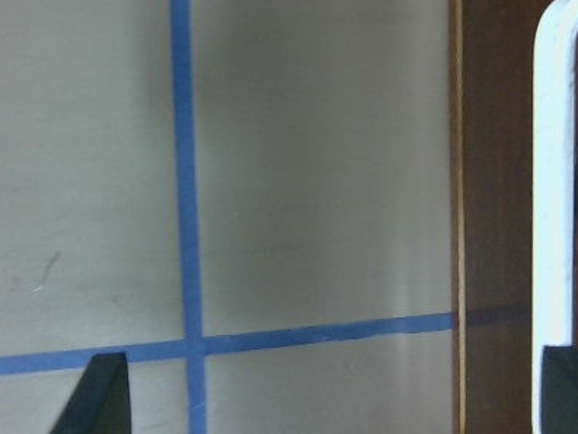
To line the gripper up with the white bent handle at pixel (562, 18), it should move 76 mm to the right and 84 mm up.
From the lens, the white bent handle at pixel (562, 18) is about 210 mm away.
